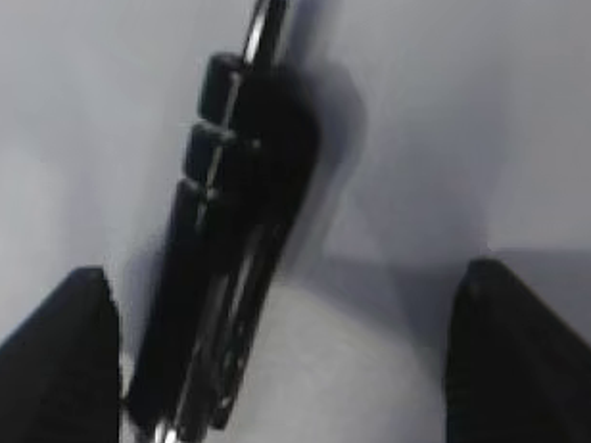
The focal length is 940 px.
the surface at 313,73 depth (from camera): 5 inches.
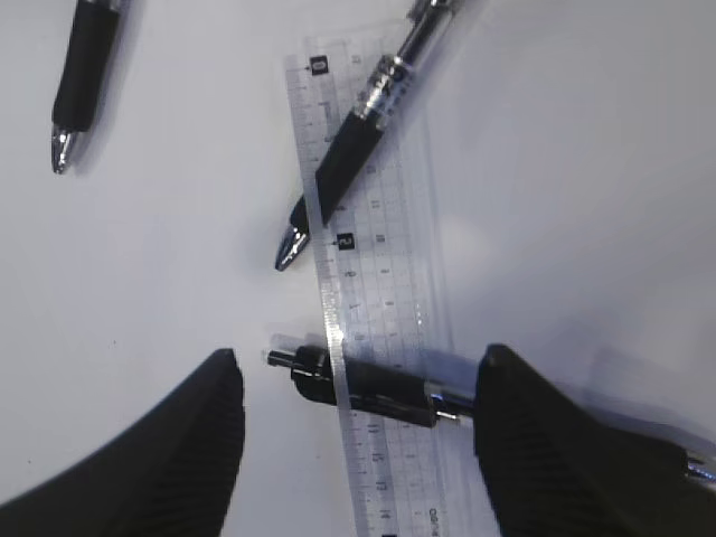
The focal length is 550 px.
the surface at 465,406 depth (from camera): 7 inches.
